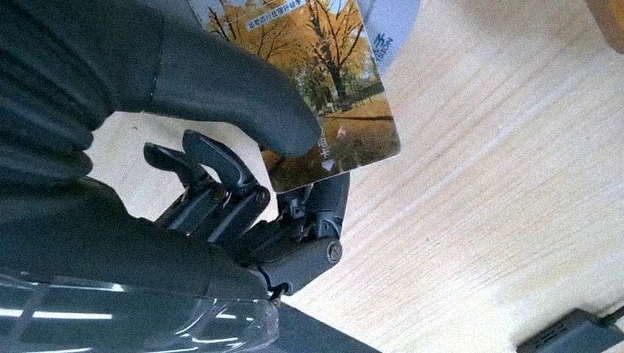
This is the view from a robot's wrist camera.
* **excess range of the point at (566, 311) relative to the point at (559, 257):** 3 centimeters
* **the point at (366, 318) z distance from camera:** 25 centimeters
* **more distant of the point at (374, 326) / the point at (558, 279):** the point at (374, 326)
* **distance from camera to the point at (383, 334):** 26 centimeters
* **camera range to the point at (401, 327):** 25 centimeters
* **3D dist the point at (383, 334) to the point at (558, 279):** 13 centimeters
